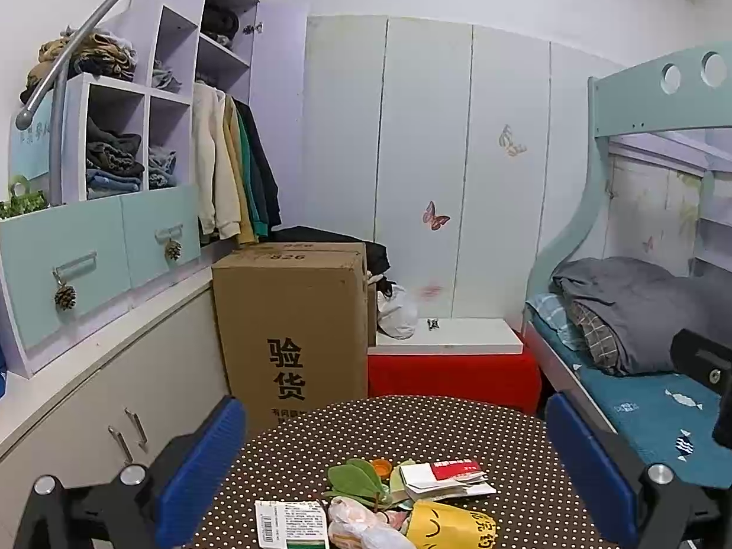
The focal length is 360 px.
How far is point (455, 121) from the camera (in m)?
1.53
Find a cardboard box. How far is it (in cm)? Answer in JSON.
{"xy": [291, 308], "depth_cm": 102.1}
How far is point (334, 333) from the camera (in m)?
1.05
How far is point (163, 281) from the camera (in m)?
0.91
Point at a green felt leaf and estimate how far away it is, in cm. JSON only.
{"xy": [347, 479], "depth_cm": 38.6}
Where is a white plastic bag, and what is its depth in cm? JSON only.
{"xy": [396, 311], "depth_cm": 155.4}
